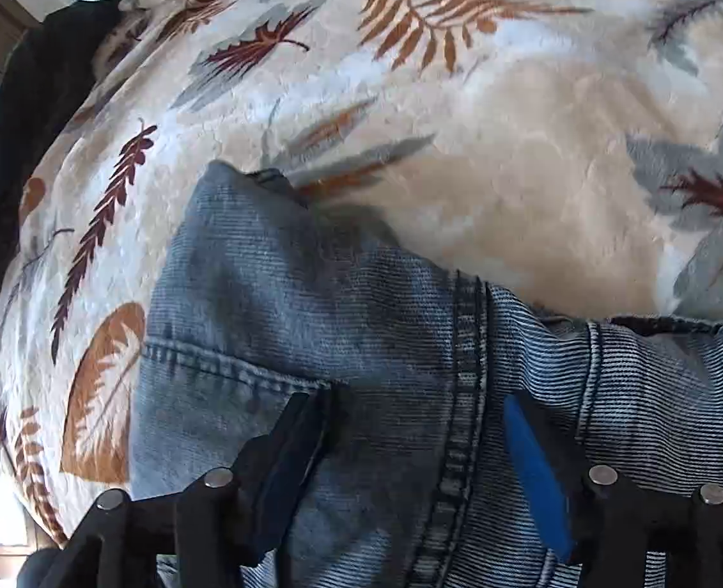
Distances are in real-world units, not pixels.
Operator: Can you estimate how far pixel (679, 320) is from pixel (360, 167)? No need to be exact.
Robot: Roughly 0.16 metres.
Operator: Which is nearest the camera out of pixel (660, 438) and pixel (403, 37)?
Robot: Pixel (660, 438).
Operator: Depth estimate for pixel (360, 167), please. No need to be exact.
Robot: Roughly 0.19 metres.
